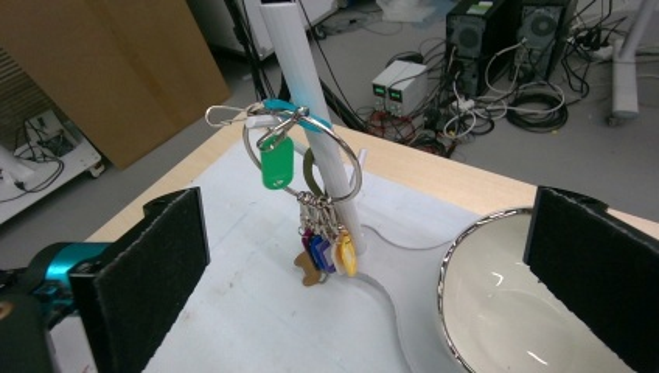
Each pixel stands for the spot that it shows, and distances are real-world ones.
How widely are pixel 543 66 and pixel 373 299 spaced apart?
1.499 m

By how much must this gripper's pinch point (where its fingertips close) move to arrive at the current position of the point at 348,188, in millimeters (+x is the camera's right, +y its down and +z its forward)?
(7, -7, 166)

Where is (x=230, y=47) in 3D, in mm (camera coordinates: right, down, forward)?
(-607, -865, 2081)

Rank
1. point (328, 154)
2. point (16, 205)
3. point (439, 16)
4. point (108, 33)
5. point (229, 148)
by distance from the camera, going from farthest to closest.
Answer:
point (439, 16) > point (16, 205) > point (108, 33) > point (229, 148) > point (328, 154)

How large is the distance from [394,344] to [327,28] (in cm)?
237.1

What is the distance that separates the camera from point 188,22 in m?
1.618

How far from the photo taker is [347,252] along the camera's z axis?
0.947 ft

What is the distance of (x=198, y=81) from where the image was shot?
1778mm

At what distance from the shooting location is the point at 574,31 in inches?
61.72

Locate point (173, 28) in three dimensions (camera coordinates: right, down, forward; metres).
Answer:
(-0.733, -0.746, 1.577)

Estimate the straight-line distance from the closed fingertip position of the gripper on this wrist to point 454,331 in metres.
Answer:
0.170

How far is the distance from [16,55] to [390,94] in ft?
4.726

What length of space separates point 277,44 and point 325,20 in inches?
98.79

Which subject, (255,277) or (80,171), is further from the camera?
(80,171)

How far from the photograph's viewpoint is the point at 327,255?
0.964 ft

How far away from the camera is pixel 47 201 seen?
5.339 ft

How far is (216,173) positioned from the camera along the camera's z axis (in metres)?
0.507

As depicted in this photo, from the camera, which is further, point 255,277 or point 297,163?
point 297,163

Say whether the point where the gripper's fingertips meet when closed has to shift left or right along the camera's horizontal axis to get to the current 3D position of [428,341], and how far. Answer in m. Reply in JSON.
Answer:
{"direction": "right", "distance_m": 0.073}

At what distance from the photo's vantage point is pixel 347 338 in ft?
1.010

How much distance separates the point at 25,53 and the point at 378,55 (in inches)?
63.35

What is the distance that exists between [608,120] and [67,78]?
2132 mm

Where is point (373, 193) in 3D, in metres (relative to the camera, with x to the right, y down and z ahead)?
(0.055, 0.008, 0.415)

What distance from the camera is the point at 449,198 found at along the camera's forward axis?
0.405 metres

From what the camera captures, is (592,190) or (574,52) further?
(574,52)

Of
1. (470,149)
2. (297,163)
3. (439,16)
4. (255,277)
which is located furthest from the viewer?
(439,16)

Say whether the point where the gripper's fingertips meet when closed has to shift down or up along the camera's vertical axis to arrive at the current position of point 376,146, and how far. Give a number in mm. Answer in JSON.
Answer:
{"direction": "up", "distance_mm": 67}
